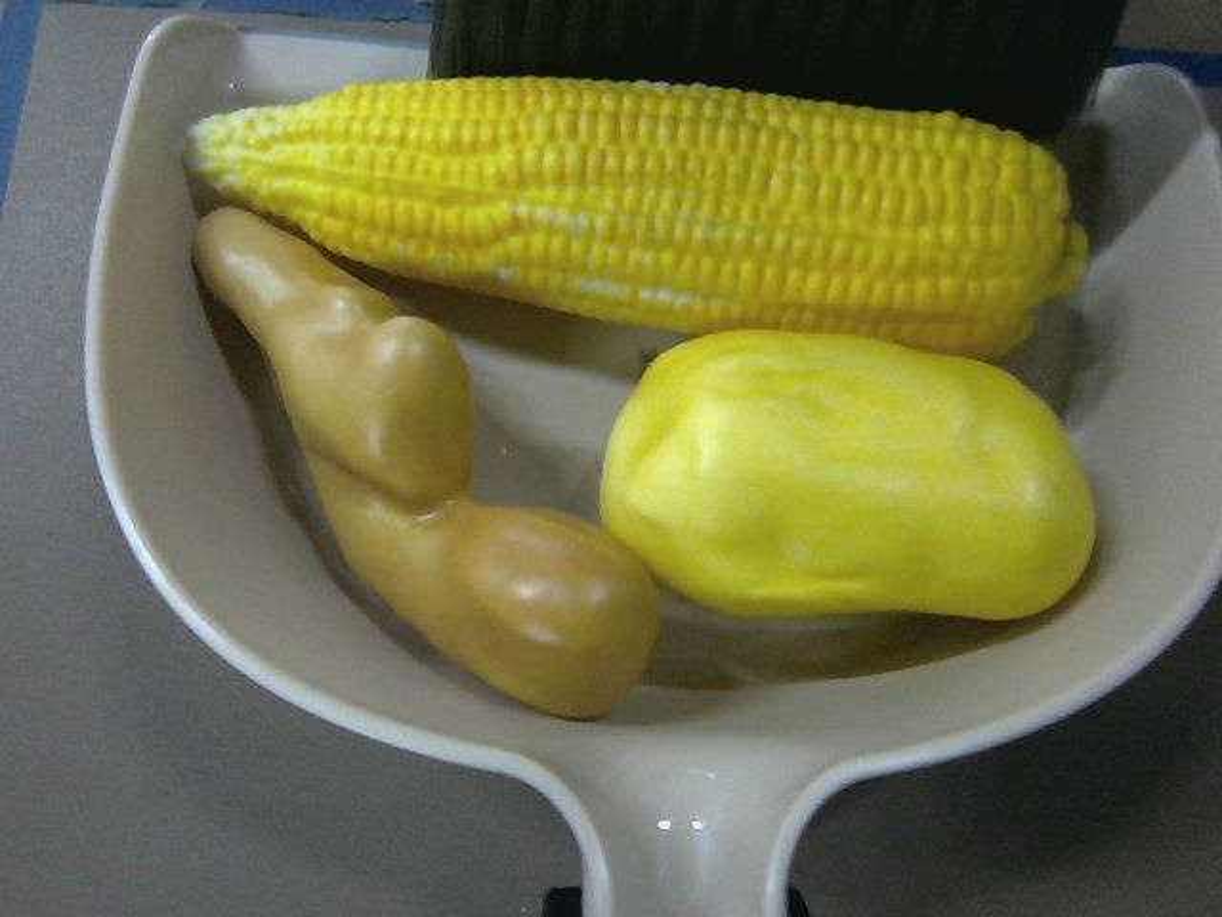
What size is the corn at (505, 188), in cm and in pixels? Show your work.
Real size ≈ 18.9 cm
Opposite edges: (187, 154), (1085, 252)
Size in pixels = √((1085 - 187)² + (252 - 154)²) = 903 px
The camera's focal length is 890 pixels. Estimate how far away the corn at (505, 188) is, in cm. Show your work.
Distance = focal length · real size / size in pixels = 890 · 18.9 / 903 = 18.6 cm
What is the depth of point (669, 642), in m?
0.19
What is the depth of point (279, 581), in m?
0.17
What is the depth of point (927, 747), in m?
0.13
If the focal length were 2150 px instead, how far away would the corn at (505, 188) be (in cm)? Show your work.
Distance = focal length · real size / size in pixels = 2150 · 18.9 / 903 = 45.0 cm
